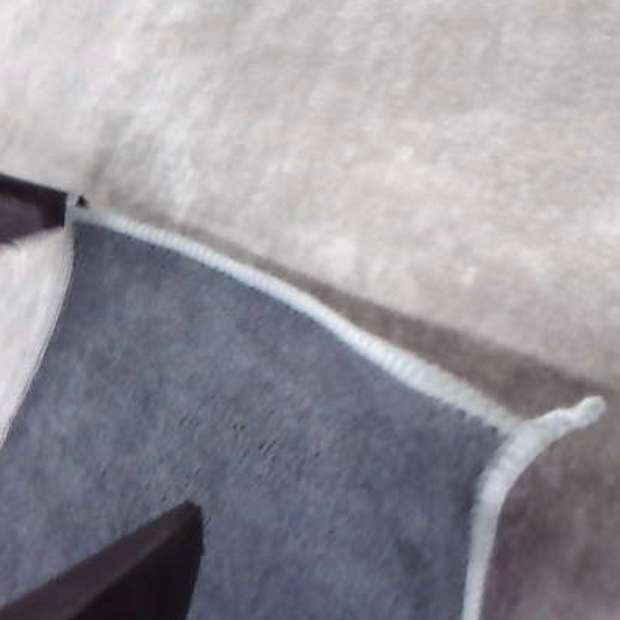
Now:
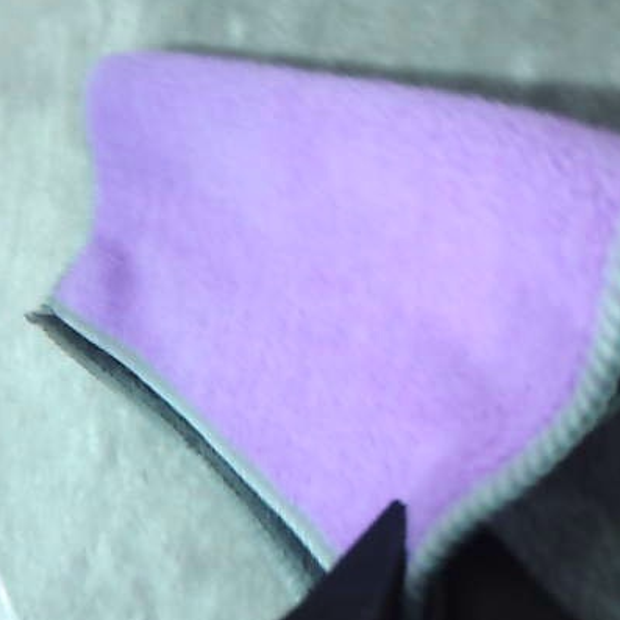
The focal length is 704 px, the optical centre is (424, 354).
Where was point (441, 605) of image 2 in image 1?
on the gripper
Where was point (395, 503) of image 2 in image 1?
on the gripper
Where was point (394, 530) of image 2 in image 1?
on the gripper
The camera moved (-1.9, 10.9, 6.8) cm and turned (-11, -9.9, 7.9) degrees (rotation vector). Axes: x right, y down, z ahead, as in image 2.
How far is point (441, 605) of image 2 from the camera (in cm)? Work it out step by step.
Match in image 1: it moves with the camera, so can't triangulate
Depth by eye ~ 10.6 cm
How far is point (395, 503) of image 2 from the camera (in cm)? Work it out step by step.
Match in image 1: it moves with the camera, so can't triangulate
Depth by eye ~ 12.3 cm
